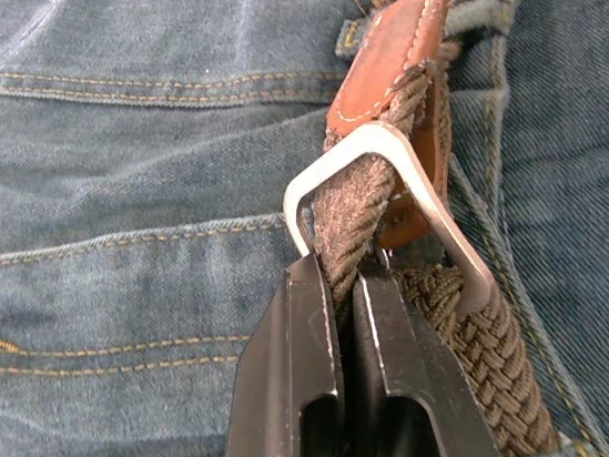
Is the silver buckle at (440, 214) nearer to the camera than point (487, 219), or the other way round? Format: JSON
Answer: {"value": "silver buckle at (440, 214)"}
whats closer to the camera point (489, 363) or point (386, 21)
Format: JSON
Answer: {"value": "point (489, 363)"}
Would you say point (125, 434) lies more than 72mm from where the camera is? Format: JSON
Answer: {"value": true}
I want to know how far point (571, 341) is from the silver buckle at (440, 214). Report lengths in mm. Format: JSON
Answer: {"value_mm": 55}
How far is point (283, 42) from where the picture was taken (mm)? Format: JSON
Answer: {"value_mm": 151}
Is it more than 42mm from the camera to point (571, 341)? Format: JSON
Answer: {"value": true}
How far does point (425, 257) lie from the point of view of this shot (mm)? Format: JSON
Answer: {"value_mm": 93}
Quick check: how far is point (487, 219) from point (125, 434) (mm)? Format: JSON
Answer: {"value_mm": 110}
